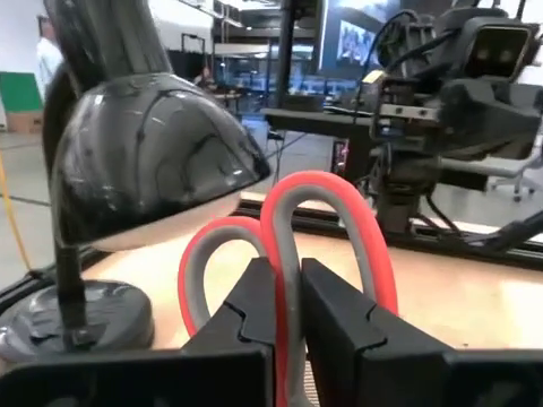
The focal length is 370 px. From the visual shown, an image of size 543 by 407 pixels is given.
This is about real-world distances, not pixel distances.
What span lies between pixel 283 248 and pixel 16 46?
6.648 metres

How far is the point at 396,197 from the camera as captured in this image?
0.557 metres

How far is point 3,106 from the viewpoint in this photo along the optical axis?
5.285 metres

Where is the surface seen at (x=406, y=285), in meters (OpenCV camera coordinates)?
(0.165, 0.101, 0.455)

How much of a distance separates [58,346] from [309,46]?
1.065 metres

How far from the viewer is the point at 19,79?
524.5cm

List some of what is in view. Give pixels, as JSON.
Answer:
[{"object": "scissors", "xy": [330, 215]}]

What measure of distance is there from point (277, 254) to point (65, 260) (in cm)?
25.6

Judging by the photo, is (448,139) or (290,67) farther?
(290,67)

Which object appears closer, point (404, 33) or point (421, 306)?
point (421, 306)

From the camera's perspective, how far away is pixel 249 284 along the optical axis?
8.6 cm

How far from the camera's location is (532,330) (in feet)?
1.261

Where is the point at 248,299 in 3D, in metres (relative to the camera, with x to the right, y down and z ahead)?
(-0.005, 0.020, 0.078)

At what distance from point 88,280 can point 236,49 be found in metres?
4.954

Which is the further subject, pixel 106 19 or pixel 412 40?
pixel 412 40

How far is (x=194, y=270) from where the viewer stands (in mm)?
123

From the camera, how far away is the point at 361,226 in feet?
0.342

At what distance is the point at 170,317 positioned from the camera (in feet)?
1.173
